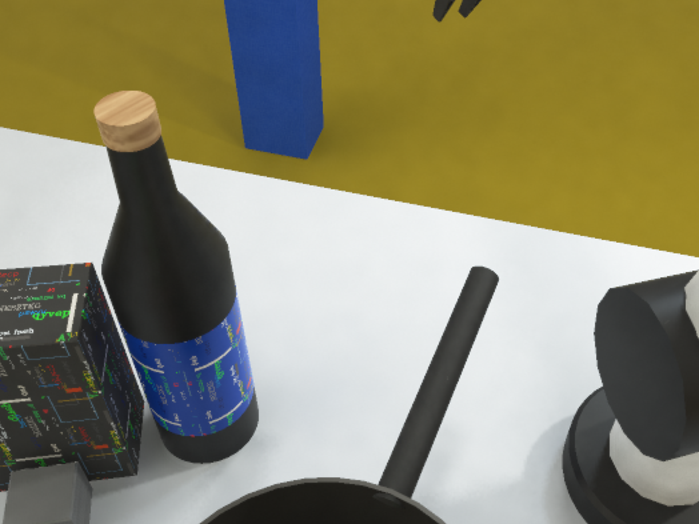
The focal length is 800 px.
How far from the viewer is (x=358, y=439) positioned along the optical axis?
2.054 feet

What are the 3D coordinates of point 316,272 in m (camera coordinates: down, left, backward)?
(0.010, 0.029, -0.744)

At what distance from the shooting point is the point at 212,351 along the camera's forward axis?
52.6 centimetres

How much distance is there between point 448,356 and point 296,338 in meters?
0.209

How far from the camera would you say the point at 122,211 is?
462 millimetres

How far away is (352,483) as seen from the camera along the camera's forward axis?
1.566 ft

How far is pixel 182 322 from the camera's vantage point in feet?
1.617

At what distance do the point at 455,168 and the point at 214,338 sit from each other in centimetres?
133.5

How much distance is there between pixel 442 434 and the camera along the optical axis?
2.056ft

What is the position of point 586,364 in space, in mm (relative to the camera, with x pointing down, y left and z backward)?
(88, -202, -666)

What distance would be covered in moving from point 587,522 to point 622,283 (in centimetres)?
24.6

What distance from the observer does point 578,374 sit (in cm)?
66.0

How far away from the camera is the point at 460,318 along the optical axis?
53.0 cm

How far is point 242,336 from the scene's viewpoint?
558mm

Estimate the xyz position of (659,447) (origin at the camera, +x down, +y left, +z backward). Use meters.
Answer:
(0.110, -0.182, -0.456)
